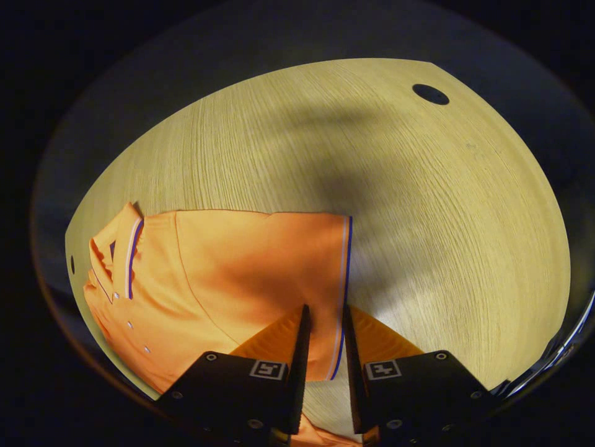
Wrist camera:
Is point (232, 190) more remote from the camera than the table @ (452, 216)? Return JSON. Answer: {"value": true}
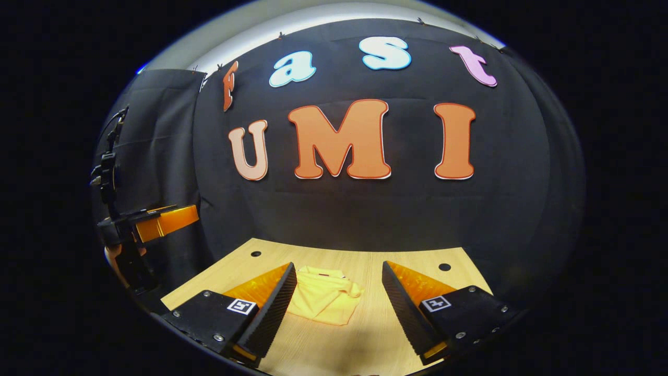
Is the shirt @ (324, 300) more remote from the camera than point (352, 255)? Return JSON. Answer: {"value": false}
